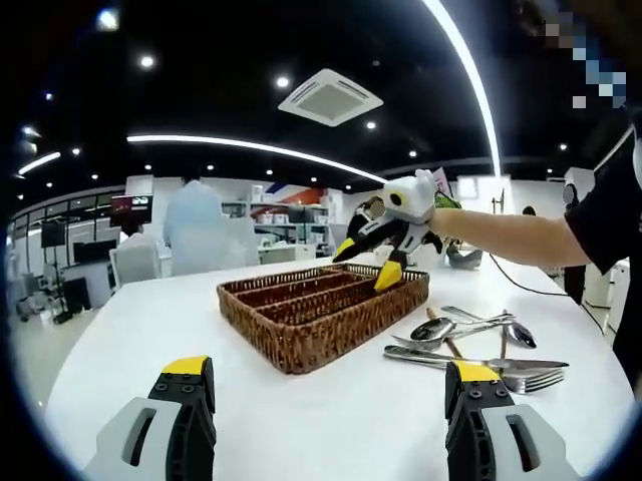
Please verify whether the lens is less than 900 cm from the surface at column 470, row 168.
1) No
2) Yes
2
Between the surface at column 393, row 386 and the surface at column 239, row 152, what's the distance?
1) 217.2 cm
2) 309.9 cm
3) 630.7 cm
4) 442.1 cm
4
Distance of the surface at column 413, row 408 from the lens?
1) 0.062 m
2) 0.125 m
2
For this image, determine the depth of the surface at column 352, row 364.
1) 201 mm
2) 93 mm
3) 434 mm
1
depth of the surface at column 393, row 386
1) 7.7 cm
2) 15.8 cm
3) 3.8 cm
2
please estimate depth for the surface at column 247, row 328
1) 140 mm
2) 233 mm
2
